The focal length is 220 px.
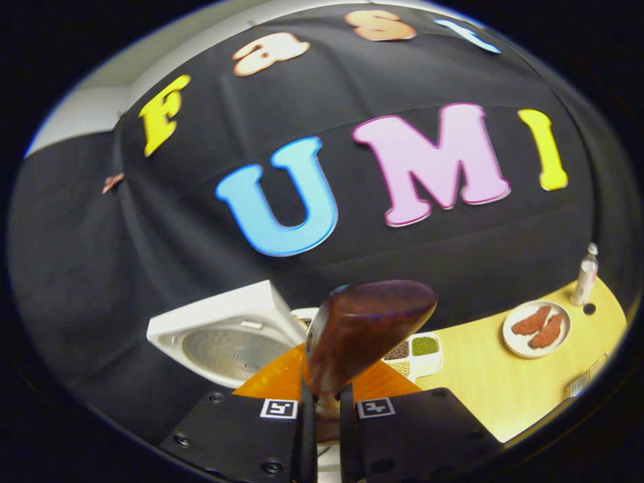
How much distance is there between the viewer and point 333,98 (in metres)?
0.430

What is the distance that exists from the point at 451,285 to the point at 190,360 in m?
0.662

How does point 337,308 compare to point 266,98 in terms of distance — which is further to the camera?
point 266,98

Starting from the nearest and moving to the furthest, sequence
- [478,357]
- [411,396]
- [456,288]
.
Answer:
[411,396] → [478,357] → [456,288]

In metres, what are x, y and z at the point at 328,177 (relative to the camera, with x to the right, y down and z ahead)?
(0.015, -0.176, 0.502)

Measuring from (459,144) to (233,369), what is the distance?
2.382 feet

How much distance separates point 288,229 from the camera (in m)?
0.560

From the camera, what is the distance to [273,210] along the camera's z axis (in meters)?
0.550

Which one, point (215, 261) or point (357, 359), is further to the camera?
point (215, 261)

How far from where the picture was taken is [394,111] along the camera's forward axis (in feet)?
1.353

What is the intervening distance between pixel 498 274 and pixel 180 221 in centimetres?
99.7

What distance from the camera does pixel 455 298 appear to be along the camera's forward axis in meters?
0.538

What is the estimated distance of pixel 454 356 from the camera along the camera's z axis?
376mm

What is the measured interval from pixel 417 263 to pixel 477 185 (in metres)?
0.292

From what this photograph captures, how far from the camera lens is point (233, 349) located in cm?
25.5

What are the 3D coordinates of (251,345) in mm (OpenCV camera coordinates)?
(-96, 161, 251)

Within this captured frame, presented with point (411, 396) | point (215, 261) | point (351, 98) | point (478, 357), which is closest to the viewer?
point (411, 396)

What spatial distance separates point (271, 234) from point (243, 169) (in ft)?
0.706

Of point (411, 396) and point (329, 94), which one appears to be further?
point (329, 94)

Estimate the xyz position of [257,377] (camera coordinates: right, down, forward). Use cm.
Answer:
(-3.2, 7.5, 8.2)

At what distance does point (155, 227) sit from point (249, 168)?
0.411 meters

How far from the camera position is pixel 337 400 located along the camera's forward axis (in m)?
0.070

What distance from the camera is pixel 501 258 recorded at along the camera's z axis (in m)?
0.467
